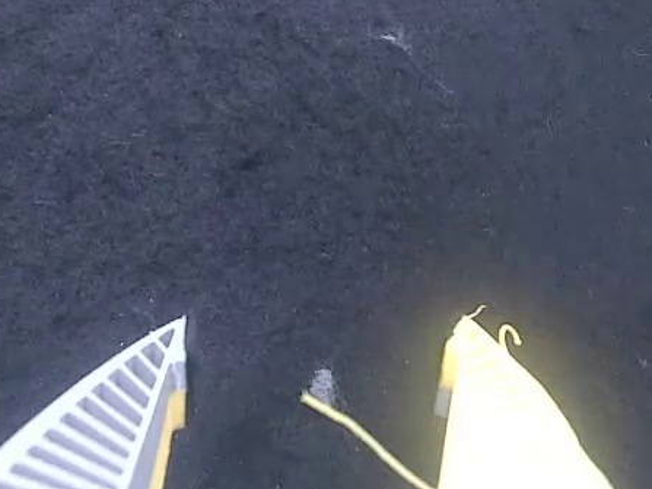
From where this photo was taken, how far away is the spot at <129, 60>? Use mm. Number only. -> 212
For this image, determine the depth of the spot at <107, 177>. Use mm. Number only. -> 193
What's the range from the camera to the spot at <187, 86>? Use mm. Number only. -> 219
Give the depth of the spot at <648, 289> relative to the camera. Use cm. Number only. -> 28.6
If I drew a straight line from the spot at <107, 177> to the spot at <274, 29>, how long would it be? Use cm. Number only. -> 9.3
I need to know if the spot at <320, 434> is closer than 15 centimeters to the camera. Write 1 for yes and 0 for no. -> 0
